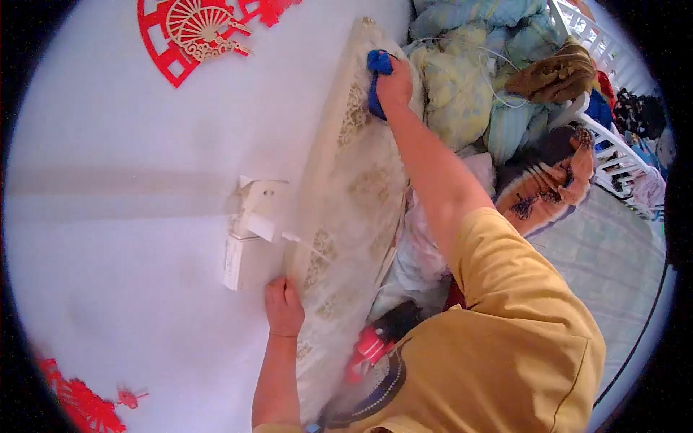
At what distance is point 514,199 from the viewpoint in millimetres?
507

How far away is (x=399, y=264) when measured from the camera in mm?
871

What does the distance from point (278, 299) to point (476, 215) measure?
0.364m

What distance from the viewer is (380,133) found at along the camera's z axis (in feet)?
1.580

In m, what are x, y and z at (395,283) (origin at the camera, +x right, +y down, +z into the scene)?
(0.226, 0.295, 0.898)

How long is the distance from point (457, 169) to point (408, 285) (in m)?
0.688

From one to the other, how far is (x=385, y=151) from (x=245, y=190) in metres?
0.351

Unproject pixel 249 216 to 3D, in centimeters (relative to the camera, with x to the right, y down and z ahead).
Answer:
(-13.0, 0.4, 29.2)

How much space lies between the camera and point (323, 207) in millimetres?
433

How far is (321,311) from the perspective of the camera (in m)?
0.538

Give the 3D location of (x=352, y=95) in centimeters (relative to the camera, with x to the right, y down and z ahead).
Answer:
(2.0, -23.4, 39.4)

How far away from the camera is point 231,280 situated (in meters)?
0.303

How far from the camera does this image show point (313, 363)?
1.962 ft

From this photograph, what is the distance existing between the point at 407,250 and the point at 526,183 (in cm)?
51.1

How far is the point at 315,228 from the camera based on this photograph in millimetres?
436

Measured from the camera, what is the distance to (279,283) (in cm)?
39.8
